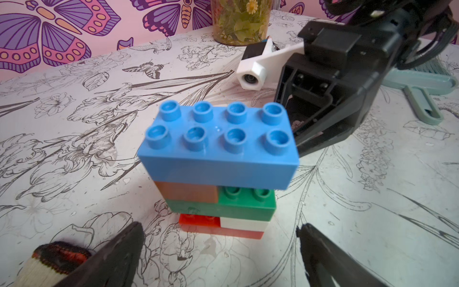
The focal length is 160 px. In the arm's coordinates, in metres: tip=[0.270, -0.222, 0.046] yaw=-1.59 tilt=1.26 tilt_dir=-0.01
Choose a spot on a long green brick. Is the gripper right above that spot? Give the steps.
Long green brick: pixel (244, 203)
Where the gripper would land: (223, 252)
Gap right in the picture ≈ 0.013 m
Gap up in the picture ≈ 0.008 m
Picture right, in the arm's axes = (cos(yaw), sin(yaw)) = (cos(-1.59), sin(-1.59)) = (-0.019, -1.000)
Picture up, in the arm's axes = (-sin(yaw), cos(yaw)) = (1.000, -0.019)
Move = gap right * picture right + gap up * picture up = 0.013 * (-0.019, -1.000) + 0.008 * (1.000, -0.019) = (0.008, -0.013) m
Target = tip + move = (0.270, -0.222) + (0.008, -0.013) = (0.278, -0.235) m
Distance to move = sqrt(0.008^2 + (-0.013)^2) = 0.015 m
Lined up (within 0.02 m)? 0.015 < 0.02, so yes
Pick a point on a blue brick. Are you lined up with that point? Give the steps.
Blue brick: pixel (206, 145)
Where the gripper would land: (223, 252)
Gap right in the picture ≈ -0.004 m
Gap up in the picture ≈ 0.013 m
Picture right, in the arm's axes = (cos(yaw), sin(yaw)) = (cos(-1.59), sin(-1.59)) = (-0.019, -1.000)
Picture up, in the arm's axes = (-sin(yaw), cos(yaw)) = (1.000, -0.019)
Move = gap right * picture right + gap up * picture up = -0.004 * (-0.019, -1.000) + 0.013 * (1.000, -0.019) = (0.013, 0.004) m
Target = tip + move = (0.270, -0.222) + (0.013, 0.004) = (0.283, -0.218) m
Distance to move = sqrt(0.013^2 + 0.004^2) = 0.014 m
Lined up (within 0.02 m)? 0.014 < 0.02, so yes
